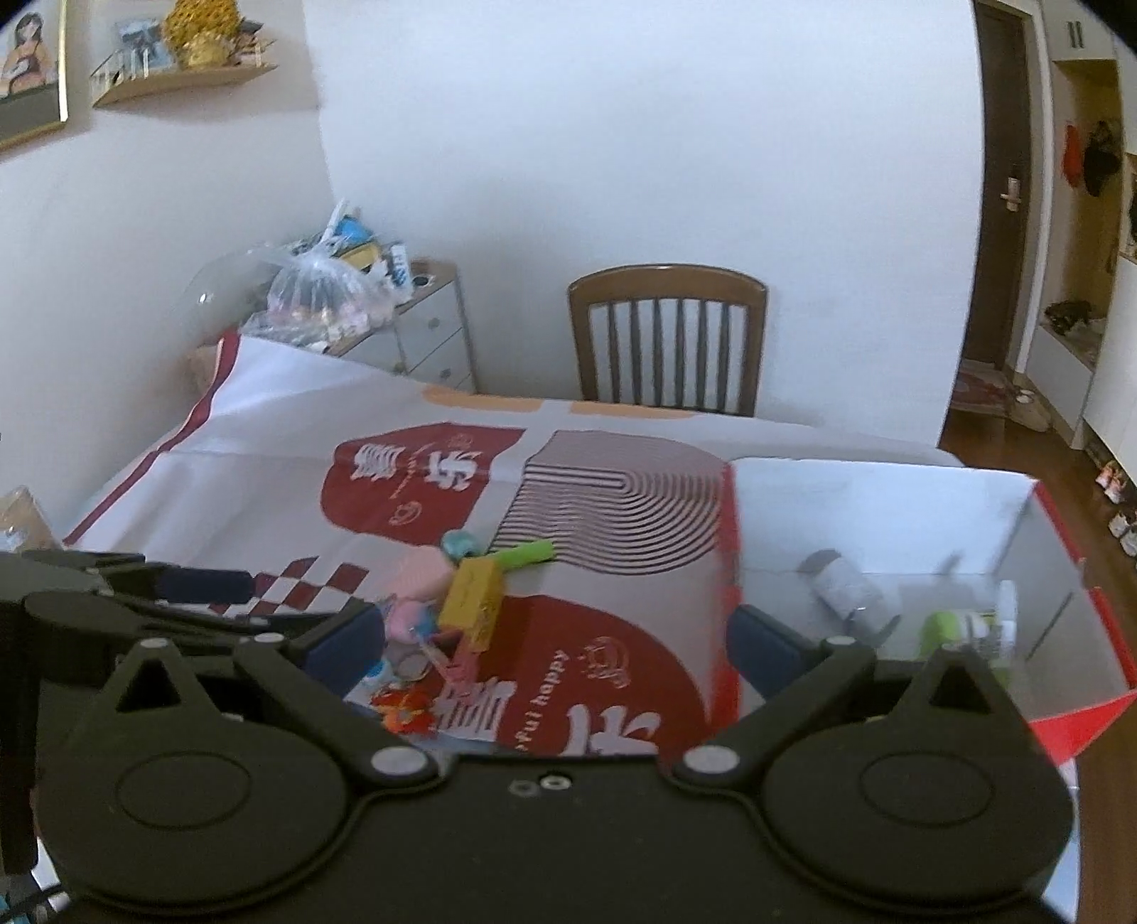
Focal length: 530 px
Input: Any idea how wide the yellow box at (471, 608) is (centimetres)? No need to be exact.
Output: 4 cm
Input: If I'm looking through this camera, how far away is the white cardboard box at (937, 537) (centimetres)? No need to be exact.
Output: Close to 36 cm.
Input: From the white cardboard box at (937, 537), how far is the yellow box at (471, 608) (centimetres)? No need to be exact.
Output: It comes to 38 cm.
